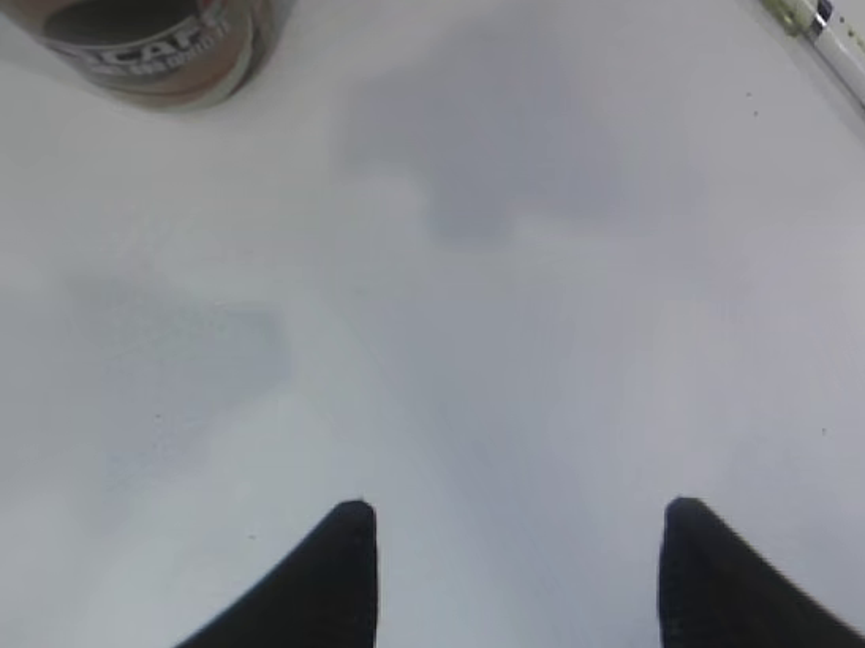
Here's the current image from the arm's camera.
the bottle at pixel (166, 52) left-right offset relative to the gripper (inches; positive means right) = -3.3
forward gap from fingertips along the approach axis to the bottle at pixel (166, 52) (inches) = 3.8
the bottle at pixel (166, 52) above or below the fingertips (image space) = above
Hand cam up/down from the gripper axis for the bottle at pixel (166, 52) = up
